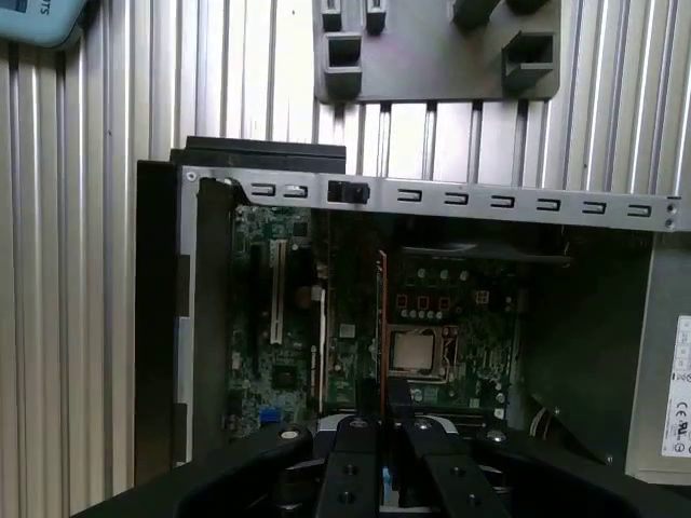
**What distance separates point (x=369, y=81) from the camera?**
35.6 centimeters

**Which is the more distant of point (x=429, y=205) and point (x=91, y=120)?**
point (x=91, y=120)

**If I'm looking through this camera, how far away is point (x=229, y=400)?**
37.1 centimeters

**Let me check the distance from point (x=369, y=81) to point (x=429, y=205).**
20.1 centimeters

